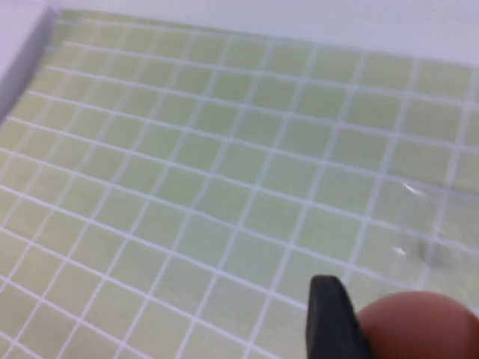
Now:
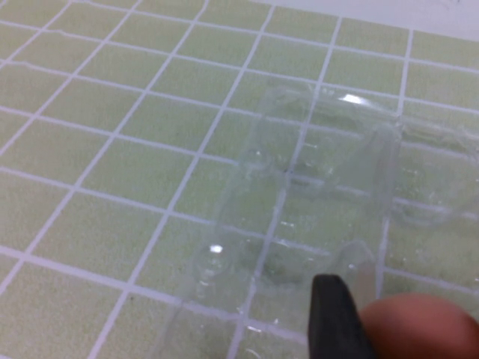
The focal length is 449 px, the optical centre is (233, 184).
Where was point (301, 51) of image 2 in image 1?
[436, 108]
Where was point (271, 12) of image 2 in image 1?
[411, 69]
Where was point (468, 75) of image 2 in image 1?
out of view
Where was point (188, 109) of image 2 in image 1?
[349, 172]
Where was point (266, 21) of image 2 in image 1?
[407, 79]
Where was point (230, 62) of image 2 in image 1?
[378, 125]
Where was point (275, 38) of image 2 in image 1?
[414, 96]
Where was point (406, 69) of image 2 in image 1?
out of view
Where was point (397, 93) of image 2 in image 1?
out of view
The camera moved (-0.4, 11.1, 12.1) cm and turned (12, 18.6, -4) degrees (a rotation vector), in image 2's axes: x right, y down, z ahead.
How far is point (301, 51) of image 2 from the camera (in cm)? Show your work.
In image 1: (436, 108)
Lens distortion: small
Corrected for the turn = (436, 108) rotated by (-12, -18.6, 4) degrees = (278, 214)
Disparity in y = 214 - 51 = 163 px
Pixels from centre = 214 - 184 = 30 px
Depth = (focal length · move down - pixels from centre · move ahead) / disparity = (449 · 11.1 - 30 · 12.1) / 163 = (4983.9 - 363) / 163 = 4620.9 / 163 = 28.3 cm
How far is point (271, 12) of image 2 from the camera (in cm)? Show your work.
In image 1: (411, 69)
Lens distortion: small
Corrected for the turn = (411, 69) rotated by (-12, -18.6, 4) degrees = (257, 177)
Disparity in y = 177 - 12 = 165 px
Pixels from centre = 177 - 184 = -7 px
Depth = (focal length · move down - pixels from centre · move ahead) / disparity = (449 · 11.1 - (-7) · 12.1) / 165 = (4983.9 - (-84.7)) / 165 = 5068.6 / 165 = 30.7 cm
